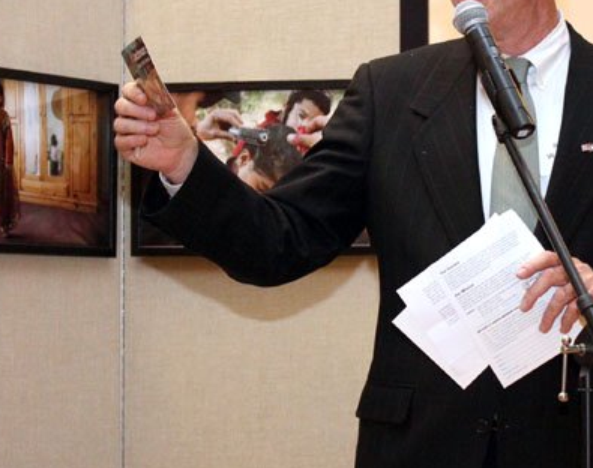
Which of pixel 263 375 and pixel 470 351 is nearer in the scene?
pixel 470 351

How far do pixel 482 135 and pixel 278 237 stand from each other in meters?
0.37

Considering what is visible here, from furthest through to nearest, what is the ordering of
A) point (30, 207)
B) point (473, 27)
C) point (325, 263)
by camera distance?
1. point (30, 207)
2. point (325, 263)
3. point (473, 27)

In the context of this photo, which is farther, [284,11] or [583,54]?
[284,11]

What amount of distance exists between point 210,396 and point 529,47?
1.69 meters

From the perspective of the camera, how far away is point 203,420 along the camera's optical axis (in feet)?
12.0

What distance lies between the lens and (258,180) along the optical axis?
3681mm

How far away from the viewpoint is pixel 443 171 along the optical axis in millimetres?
2114

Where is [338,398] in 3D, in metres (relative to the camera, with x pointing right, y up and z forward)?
(0.11, -0.45, 3.69)

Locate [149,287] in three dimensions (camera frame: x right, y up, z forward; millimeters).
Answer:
(-401, -145, 3671)

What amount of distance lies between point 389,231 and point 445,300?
16 cm

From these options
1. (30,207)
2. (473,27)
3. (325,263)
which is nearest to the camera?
(473,27)

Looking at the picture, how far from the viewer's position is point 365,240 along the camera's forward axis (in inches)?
145

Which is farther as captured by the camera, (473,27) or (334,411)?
(334,411)

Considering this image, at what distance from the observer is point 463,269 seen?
2.04m

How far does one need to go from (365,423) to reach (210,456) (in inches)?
64.5

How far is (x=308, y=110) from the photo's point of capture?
366 centimetres

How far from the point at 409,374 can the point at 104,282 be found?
1.72m

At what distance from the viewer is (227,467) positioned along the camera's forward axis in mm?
3664

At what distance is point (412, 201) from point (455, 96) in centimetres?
20

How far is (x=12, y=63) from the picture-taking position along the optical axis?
11.3 feet

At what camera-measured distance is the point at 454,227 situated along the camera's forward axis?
2.07 metres

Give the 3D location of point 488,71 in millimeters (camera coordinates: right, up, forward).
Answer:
(248, 210, 1758)
